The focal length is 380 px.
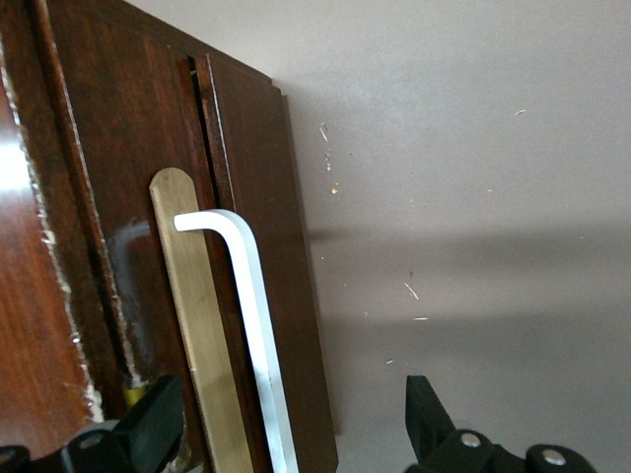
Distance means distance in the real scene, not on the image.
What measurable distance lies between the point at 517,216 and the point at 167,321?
0.783ft

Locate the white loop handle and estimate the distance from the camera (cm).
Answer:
[251, 325], 17.2 cm

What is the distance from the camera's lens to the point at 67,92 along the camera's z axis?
0.125 meters

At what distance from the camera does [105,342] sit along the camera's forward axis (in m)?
0.135

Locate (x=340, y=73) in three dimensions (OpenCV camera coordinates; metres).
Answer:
(0.017, -0.126, 0.285)

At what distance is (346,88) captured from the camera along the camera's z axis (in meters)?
0.286

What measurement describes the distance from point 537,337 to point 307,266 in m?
0.184

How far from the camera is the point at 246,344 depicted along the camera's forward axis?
0.670ft

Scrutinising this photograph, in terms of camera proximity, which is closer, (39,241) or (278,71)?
(39,241)

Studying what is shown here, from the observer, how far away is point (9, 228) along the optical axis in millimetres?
123

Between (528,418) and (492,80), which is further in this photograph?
(528,418)

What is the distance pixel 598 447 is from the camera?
287mm

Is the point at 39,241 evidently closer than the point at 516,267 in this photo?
Yes

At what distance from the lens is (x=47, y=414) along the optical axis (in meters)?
0.137

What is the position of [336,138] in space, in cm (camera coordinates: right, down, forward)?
(1.4, -7.9, 29.6)

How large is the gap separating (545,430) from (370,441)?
14.3cm

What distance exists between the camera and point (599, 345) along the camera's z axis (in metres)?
0.273

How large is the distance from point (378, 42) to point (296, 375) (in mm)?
244
